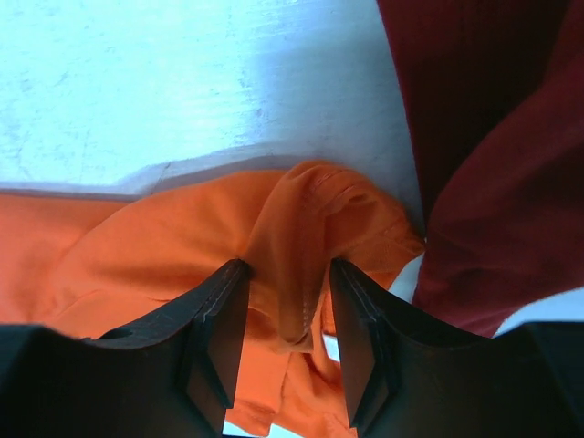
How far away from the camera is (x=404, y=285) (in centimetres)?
17.0

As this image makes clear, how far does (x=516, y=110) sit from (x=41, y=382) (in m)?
0.106

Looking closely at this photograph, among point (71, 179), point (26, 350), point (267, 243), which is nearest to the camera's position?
point (26, 350)

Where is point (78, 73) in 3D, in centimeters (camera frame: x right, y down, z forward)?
(-7.4, -5.1, 12.4)

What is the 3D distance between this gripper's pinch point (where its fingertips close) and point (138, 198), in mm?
71

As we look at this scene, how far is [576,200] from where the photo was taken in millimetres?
89

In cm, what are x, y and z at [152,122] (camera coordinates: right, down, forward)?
(-5.1, -3.5, 13.3)

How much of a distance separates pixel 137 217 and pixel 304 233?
7.0 cm

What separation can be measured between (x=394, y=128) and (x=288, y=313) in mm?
80

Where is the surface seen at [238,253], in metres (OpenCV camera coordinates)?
(-0.020, 0.014, 0.143)

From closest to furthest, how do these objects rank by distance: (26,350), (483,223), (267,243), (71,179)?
(26,350), (483,223), (267,243), (71,179)

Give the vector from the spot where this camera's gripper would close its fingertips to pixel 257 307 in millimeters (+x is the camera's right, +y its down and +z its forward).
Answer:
(-11, 19, 3)

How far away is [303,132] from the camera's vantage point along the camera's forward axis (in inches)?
5.06

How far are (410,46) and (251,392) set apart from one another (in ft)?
0.724

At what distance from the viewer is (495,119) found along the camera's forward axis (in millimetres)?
106

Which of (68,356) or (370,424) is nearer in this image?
(68,356)

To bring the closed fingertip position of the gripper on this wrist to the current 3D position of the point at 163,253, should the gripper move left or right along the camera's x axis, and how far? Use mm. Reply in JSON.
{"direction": "left", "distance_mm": 49}

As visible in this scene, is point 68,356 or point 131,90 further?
point 131,90

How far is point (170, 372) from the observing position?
57 millimetres

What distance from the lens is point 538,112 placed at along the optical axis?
0.081 m

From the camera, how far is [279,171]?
0.134 m

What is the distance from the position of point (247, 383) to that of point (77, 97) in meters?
0.187

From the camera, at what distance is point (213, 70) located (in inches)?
4.65

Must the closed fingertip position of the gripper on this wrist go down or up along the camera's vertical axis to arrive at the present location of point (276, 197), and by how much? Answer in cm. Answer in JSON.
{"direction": "up", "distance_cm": 2.6}

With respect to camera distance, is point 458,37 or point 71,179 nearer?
point 458,37

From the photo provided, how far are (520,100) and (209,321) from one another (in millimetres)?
103

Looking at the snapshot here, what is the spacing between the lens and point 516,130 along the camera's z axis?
0.284 feet
